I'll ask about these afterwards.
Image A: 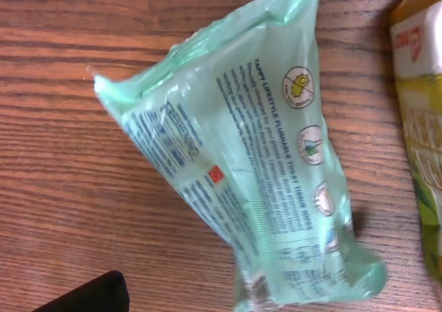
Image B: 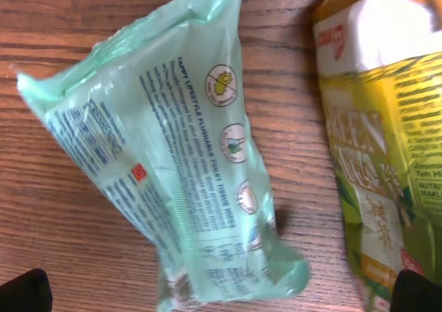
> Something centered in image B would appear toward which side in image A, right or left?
Right.
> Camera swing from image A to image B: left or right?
Right.
